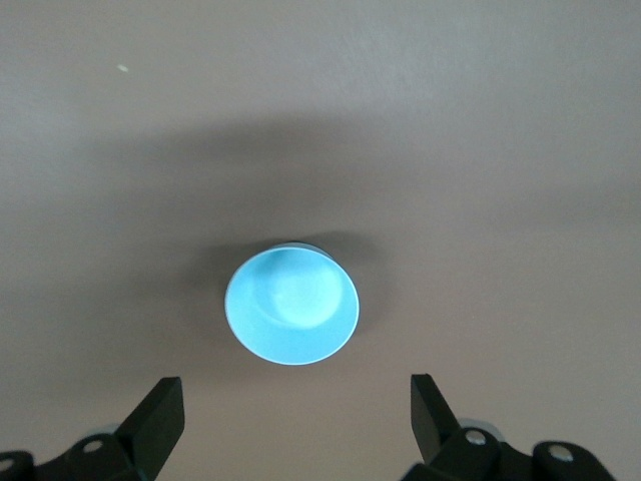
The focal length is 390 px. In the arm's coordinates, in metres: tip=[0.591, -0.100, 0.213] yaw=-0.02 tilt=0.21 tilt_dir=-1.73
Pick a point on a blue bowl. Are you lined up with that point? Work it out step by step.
Blue bowl: pixel (290, 300)
Where the gripper would land: (316, 229)
Offset right in the image ≈ -0.027 m
Offset up in the image ≈ -0.074 m
Image right, in the arm's axes = (cos(yaw), sin(yaw)) = (cos(-0.02), sin(-0.02)) = (1.000, -0.020)
Image up, in the arm's axes = (-sin(yaw), cos(yaw)) = (0.020, 1.000)
Move = offset right × image right + offset up × image up = -0.027 × (1.000, -0.020) + (-0.074) × (0.020, 1.000) = (-0.028, -0.073) m
Target = tip + move = (0.591, -0.100) + (-0.028, -0.073) = (0.563, -0.173) m
Distance to move = √((-0.028)² + (-0.073)²) = 0.078 m
Lined up (within 0.02 m)? 0.078 ≥ 0.02, so no
